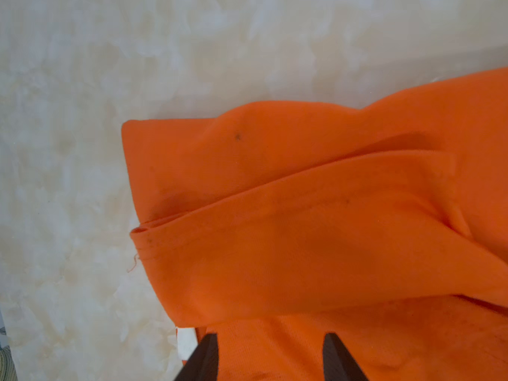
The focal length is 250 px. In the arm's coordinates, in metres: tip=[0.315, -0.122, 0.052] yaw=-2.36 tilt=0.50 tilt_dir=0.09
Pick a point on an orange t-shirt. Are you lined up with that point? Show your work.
Orange t-shirt: pixel (423, 224)
Going straight down, the gripper lands at: (293, 312)
Offset right in the image ~ 0.051 m
Offset up in the image ~ 0.043 m
Image right, in the arm's axes = (cos(yaw), sin(yaw)) = (cos(-2.36), sin(-2.36)) = (-0.710, -0.704)
Image up, in the arm's axes = (-sin(yaw), cos(yaw)) = (0.704, -0.710)
Move = offset right * image right + offset up * image up = 0.051 * (-0.710, -0.704) + 0.043 * (0.704, -0.710) = (-0.006, -0.066) m
Goal = tip + move = (0.315, -0.122) + (-0.006, -0.066) = (0.309, -0.188) m
Distance to move = sqrt((-0.006)**2 + (-0.066)**2) = 0.066 m
Lined up (within 0.02 m)? 0.066 >= 0.02, so no
